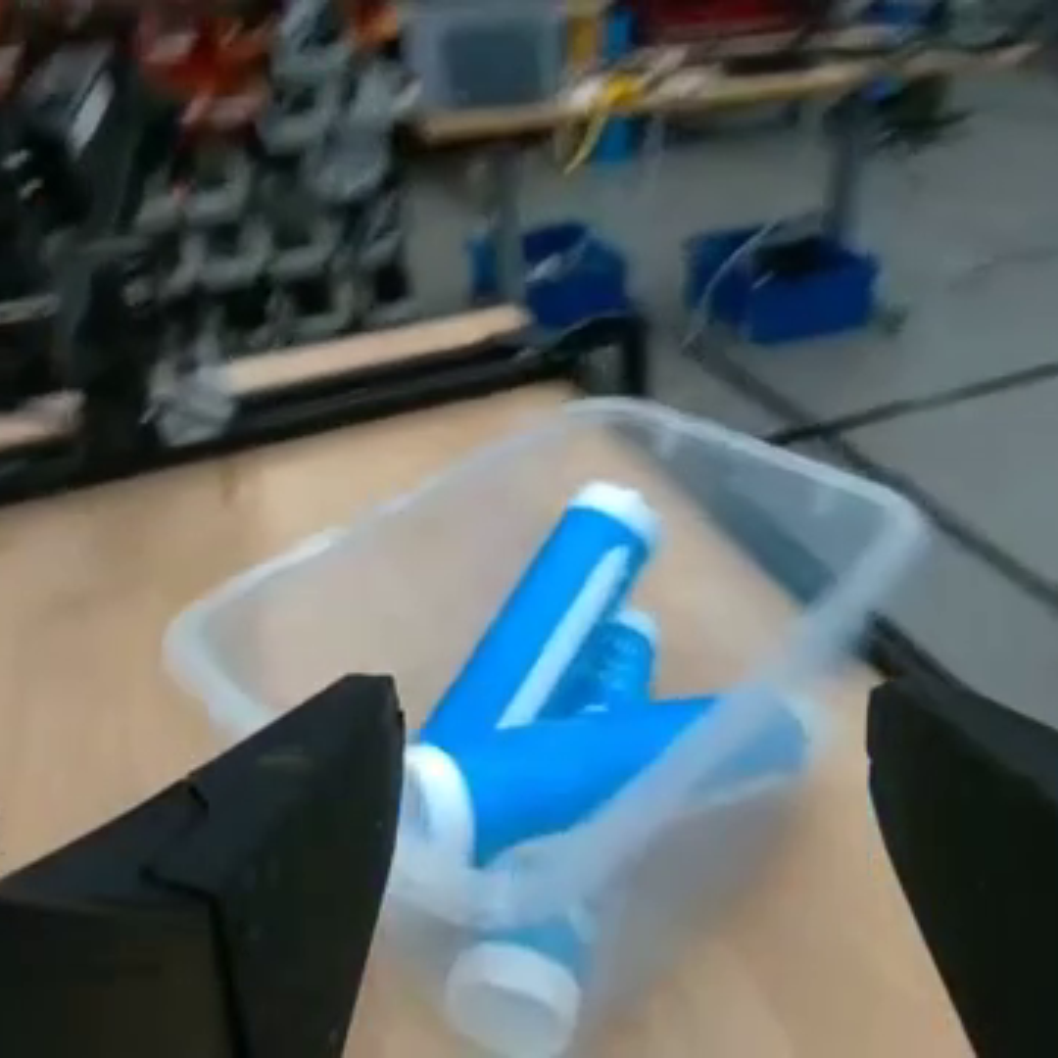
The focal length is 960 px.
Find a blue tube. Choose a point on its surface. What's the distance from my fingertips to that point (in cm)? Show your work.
Where the fingertips would meet: pixel (636, 698), depth ≈ 10.9 cm
Blue tube: pixel (586, 562), depth ≈ 43.6 cm
Forward = object depth − fingertip depth = 43.6 − 10.9 = 32.7 cm
Right of the fingertips ≈ 0.9 cm
Down from the fingertips ≈ -0.6 cm
Straight-line distance = √(forward² + right² + down²) = √(32.7² + 0.9² + (-0.6)²) = 32.7 cm
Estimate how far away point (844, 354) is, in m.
2.859
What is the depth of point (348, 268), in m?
2.397
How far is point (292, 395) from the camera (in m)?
0.812
